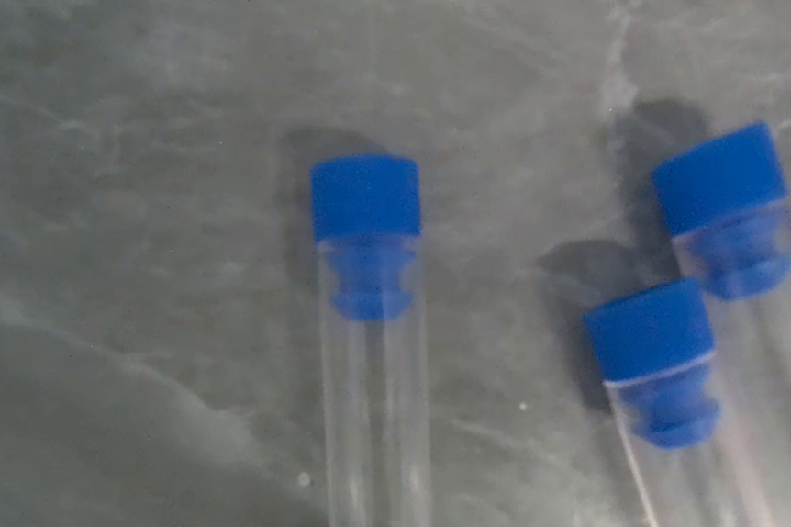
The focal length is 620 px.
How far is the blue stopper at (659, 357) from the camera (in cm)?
8.1
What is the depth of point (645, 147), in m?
0.083
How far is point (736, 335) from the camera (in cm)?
8.2
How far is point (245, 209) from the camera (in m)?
0.086
